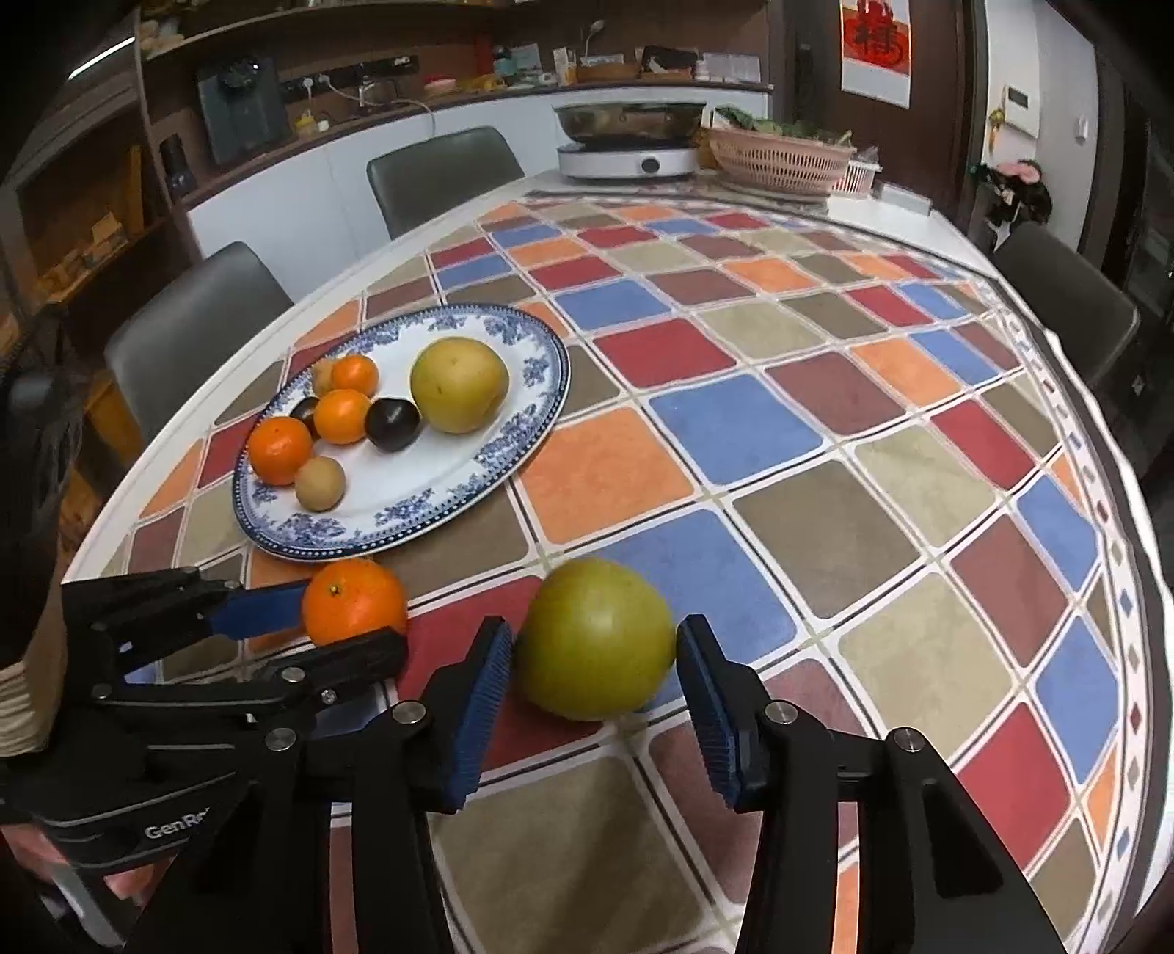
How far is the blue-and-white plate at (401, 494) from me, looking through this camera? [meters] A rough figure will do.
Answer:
0.20 meters.
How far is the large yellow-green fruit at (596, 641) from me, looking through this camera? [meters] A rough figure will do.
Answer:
0.10 meters.
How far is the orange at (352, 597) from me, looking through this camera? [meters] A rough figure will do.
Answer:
0.14 meters.
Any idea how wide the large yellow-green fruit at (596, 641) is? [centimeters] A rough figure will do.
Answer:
4 centimeters.
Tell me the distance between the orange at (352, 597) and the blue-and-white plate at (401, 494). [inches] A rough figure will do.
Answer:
3 inches.
